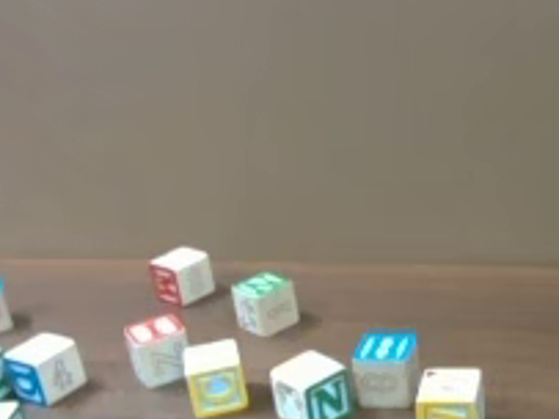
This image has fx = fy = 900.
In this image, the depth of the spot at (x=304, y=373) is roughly 469mm.
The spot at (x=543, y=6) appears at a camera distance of 565mm.
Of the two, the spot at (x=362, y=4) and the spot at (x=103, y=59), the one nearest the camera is the spot at (x=362, y=4).
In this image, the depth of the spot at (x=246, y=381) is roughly 533mm.
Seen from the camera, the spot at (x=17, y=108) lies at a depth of 758mm.
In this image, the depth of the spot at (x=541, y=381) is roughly 475mm.
